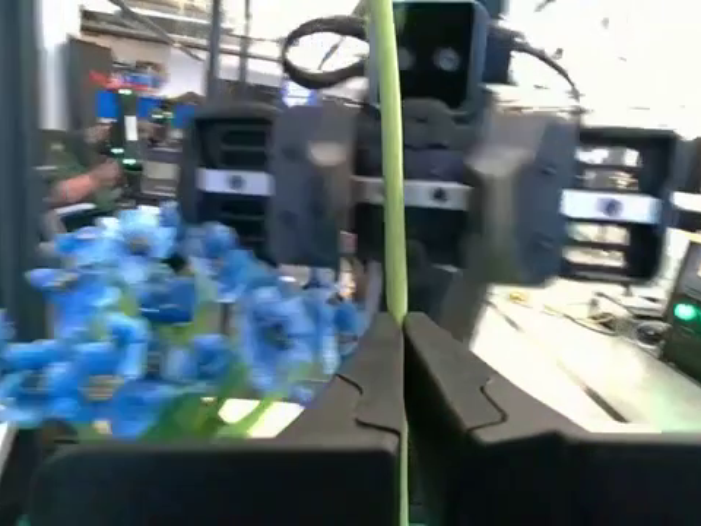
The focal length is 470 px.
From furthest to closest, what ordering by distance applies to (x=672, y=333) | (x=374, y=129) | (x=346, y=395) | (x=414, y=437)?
(x=672, y=333) → (x=374, y=129) → (x=414, y=437) → (x=346, y=395)

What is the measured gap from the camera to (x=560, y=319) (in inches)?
146.38

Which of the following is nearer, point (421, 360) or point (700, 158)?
point (421, 360)

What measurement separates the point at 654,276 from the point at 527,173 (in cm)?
7.1

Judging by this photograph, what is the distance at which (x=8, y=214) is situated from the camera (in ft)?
1.103

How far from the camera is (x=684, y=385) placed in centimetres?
282.4

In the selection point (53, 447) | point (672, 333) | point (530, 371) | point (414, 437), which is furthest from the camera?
point (672, 333)

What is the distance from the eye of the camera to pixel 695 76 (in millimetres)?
3714

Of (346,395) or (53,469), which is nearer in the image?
(53,469)

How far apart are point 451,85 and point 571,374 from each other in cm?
291.7

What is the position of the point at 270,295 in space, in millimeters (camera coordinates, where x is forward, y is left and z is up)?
(180, 30, -12)

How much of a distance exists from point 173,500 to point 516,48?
200 mm

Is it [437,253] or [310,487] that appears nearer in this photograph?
[310,487]

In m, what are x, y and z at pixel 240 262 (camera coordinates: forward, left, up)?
(0.184, 0.043, 0.000)

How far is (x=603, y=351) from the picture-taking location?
10.361 ft

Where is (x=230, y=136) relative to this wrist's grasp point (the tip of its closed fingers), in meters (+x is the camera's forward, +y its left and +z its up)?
(0.076, 0.057, 0.068)

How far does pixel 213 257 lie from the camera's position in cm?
18.5

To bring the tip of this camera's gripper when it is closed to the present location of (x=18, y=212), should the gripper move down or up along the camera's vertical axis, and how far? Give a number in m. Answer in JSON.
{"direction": "up", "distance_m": 0.054}

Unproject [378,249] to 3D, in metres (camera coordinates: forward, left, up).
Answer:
(0.183, -0.011, 0.005)

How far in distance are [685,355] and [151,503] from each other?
3724 mm

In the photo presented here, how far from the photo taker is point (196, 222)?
187 mm

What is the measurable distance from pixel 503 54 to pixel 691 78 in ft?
15.184

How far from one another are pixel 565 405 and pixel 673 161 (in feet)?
8.324

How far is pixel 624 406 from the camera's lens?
2.449m

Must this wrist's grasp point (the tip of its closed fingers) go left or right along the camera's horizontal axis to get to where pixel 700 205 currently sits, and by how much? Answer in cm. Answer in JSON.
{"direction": "right", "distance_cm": 253.6}

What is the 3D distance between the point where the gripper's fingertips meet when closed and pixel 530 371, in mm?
2852

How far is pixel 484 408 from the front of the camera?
0.065m
